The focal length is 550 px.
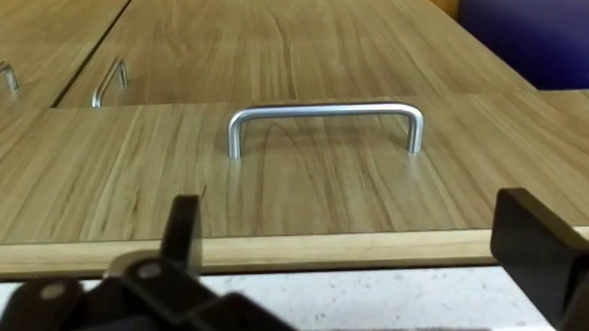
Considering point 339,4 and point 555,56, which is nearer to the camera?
point 555,56

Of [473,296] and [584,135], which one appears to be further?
[584,135]

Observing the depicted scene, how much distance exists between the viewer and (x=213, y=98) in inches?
19.31

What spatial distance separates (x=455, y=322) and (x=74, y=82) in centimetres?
43.7

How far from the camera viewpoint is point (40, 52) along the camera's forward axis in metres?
0.606

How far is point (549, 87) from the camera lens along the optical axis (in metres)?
0.657

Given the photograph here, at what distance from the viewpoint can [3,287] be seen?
0.234 meters

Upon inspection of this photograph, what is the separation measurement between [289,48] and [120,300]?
52.7cm

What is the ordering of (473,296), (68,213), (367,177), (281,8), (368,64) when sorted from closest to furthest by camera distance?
(473,296), (68,213), (367,177), (368,64), (281,8)

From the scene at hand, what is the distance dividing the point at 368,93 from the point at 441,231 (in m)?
0.263

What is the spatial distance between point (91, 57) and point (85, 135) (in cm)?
30.1

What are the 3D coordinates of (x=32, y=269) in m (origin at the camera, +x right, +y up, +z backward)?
(-0.122, -0.049, -0.246)

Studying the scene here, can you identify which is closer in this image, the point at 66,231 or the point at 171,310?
the point at 171,310

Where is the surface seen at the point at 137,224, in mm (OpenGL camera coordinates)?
(-74, -28, -254)

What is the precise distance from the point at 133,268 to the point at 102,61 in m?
0.514

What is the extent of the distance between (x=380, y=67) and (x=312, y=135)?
25.3 centimetres

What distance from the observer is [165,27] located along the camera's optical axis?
683 mm

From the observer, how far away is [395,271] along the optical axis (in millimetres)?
249

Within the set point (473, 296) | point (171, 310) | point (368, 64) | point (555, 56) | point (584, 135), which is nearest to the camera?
point (171, 310)

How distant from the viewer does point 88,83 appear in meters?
0.523

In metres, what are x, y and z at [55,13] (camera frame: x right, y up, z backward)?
(-0.340, 0.218, -0.748)

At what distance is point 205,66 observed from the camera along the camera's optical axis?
1.845 ft

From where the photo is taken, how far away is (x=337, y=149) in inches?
12.51
